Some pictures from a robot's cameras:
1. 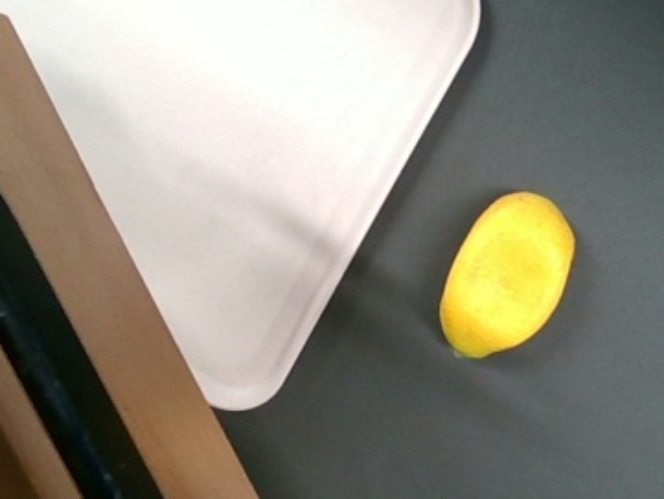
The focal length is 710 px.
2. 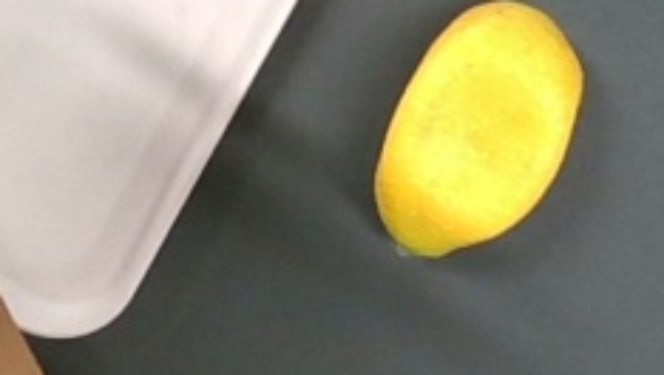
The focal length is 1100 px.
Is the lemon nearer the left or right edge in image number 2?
right
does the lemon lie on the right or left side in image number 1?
right
